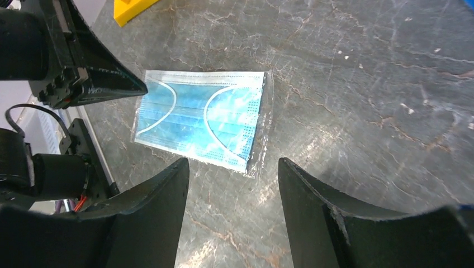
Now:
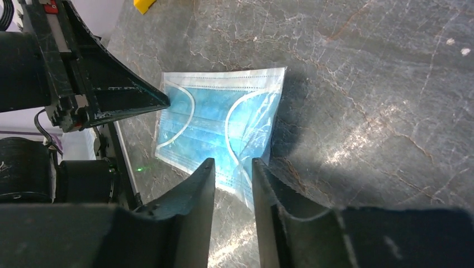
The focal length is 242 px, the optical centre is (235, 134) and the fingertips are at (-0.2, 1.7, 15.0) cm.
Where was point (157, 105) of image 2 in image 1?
[137, 90]
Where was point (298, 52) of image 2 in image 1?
[256, 58]
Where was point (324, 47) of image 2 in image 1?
[273, 55]
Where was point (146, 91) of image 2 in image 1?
[128, 77]
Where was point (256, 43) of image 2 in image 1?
[227, 52]
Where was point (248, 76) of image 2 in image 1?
[222, 75]
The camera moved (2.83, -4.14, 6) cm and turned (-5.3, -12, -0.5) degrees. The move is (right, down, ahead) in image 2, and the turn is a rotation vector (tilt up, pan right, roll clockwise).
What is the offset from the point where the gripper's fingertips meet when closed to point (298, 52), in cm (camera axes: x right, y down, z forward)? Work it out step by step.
Match in image 1: (256, 58)
Lens distortion: small
Without the rotation = (256, 58) rotated by (5.3, 12, 0.5) degrees = (311, 29)
Disparity in y = 29 - 52 = -23 px
Pixels from centre = 29 - 134 = -105 px
Depth = (focal length · move down - pixels from centre · move ahead) / disparity = (242 · (-4.14) - (-105) · 6) / (-23) = (-1001.88 - (-630)) / (-23) = -371.88 / (-23) = 16.2 cm
Right of the camera = (x - centre x) · depth / focal length = (298 - 235) · 16.2 / 242 = 4.2 cm
Down from the camera = (y - centre y) · depth / focal length = (52 - 134) · 16.2 / 242 = -5.5 cm
From the fingertips = (right, down, depth) - fingertips = (4.2, -5.5, 16.2) - (-0.2, 1.7, 15.0) = (4.4, -7.2, 1.2) cm
Is that point where the fingertips would close? no
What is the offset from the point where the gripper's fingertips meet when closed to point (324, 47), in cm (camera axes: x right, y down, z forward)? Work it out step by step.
Match in image 1: (273, 55)
Lens distortion: small
Without the rotation = (273, 55) rotated by (5.3, 12, 0.5) degrees = (331, 24)
Disparity in y = 24 - 47 = -23 px
Pixels from centre = 24 - 134 = -110 px
Depth = (focal length · move down - pixels from centre · move ahead) / disparity = (242 · (-4.14) - (-110) · 6) / (-23) = (-1001.88 - (-660)) / (-23) = -341.88 / (-23) = 14.9 cm
Right of the camera = (x - centre x) · depth / focal length = (324 - 235) · 14.9 / 242 = 5.5 cm
Down from the camera = (y - centre y) · depth / focal length = (47 - 134) · 14.9 / 242 = -5.4 cm
From the fingertips = (right, down, depth) - fingertips = (5.5, -5.4, 14.9) - (-0.2, 1.7, 15.0) = (5.7, -7.1, -0.1) cm
Is that point where the fingertips would close? no
